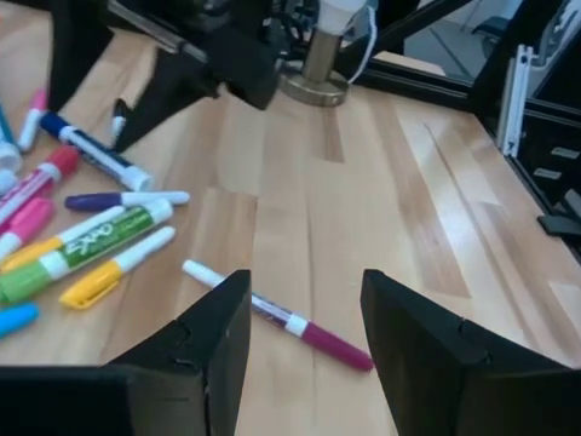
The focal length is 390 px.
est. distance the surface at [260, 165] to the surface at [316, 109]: 16 cm
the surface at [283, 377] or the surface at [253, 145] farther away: The surface at [253, 145]
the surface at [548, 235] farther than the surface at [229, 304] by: 33 cm
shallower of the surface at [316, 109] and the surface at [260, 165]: The surface at [260, 165]
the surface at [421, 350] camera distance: 7 cm
